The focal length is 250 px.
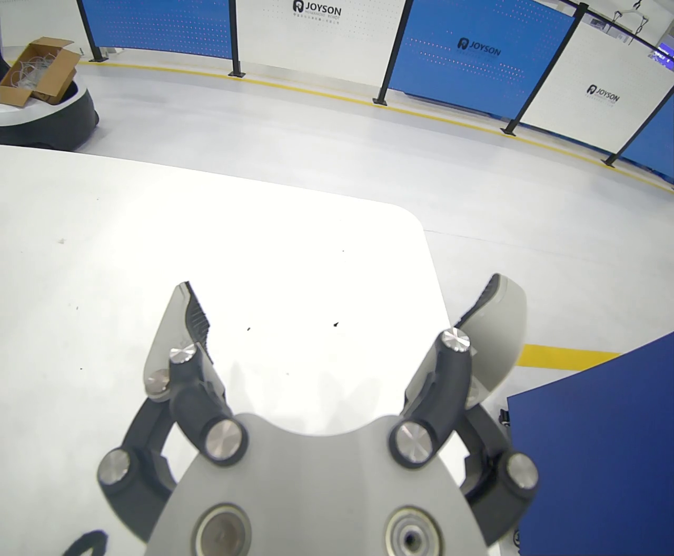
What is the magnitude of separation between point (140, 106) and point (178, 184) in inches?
83.53

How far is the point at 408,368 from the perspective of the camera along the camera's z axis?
0.257 metres

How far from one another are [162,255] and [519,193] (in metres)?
2.307

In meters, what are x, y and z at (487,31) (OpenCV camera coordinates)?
(1.402, -2.035, 1.918)

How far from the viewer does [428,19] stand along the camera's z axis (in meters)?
1.915

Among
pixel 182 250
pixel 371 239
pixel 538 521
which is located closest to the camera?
pixel 182 250

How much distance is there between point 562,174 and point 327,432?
10.275ft

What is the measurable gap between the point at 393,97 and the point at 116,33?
2739mm

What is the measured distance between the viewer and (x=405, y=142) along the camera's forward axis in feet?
6.503

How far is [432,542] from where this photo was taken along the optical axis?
43 mm

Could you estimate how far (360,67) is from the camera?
2.239 meters

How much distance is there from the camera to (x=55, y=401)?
7.67 inches

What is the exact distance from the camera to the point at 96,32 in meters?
2.167

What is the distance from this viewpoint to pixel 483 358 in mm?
86

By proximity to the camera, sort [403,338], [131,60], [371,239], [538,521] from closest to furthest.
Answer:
1. [403,338]
2. [371,239]
3. [538,521]
4. [131,60]

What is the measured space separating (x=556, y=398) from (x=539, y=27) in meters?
2.963

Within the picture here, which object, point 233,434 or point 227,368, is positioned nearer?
point 233,434

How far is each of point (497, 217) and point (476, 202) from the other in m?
0.163

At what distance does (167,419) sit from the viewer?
0.080 metres

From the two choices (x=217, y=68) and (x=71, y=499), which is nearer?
(x=71, y=499)

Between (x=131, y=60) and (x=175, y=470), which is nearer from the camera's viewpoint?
(x=175, y=470)

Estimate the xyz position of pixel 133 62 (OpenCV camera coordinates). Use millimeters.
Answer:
(-1869, -2077, 2330)

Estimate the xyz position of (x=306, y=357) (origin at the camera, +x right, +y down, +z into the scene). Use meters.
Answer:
(-0.018, 0.086, 0.250)
